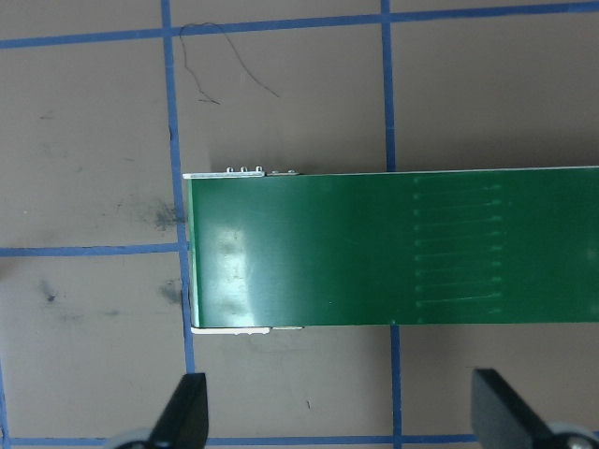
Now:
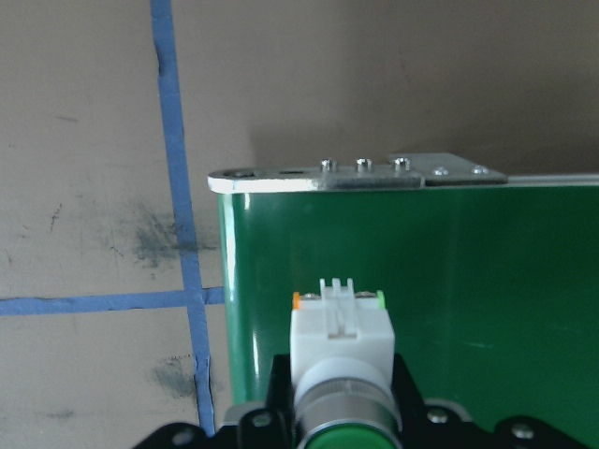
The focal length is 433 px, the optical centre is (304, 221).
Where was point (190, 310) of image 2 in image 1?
[180, 253]
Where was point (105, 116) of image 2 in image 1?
[146, 158]
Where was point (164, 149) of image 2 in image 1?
[171, 172]
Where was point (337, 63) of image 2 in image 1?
[248, 133]
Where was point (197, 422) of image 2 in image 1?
[182, 319]
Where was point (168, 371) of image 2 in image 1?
[167, 288]
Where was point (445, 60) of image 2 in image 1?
[296, 131]
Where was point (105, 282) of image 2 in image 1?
[140, 238]
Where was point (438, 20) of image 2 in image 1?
[292, 114]
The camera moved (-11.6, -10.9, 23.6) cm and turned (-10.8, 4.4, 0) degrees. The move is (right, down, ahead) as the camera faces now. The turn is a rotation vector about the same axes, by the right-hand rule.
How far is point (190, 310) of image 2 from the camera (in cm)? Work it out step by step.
Match in image 1: (180, 253)
Lens distortion: small
Corrected for the turn = (180, 253) rotated by (10.8, -4.4, 0) degrees = (142, 171)
Parallax in y = 171 - 310 = -139 px
Pixels from centre = 171 - 221 = -50 px
Depth = (focal length * move down - pixels from centre * move ahead) / parallax = (433 * (-10.9) - (-50) * 23.6) / (-139) = (-4719.7 - (-1180)) / (-139) = -3539.7 / (-139) = 25.5 cm
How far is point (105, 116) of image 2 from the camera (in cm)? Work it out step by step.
Match in image 1: (146, 158)
Lens distortion: small
Corrected for the turn = (146, 158) rotated by (10.8, -4.4, 0) degrees = (98, 68)
Parallax in y = 68 - 116 = -48 px
Pixels from centre = 68 - 221 = -153 px
Depth = (focal length * move down - pixels from centre * move ahead) / parallax = (433 * (-10.9) - (-153) * 23.6) / (-48) = (-4719.7 - (-3610.8)) / (-48) = -1108.9 / (-48) = 23.1 cm
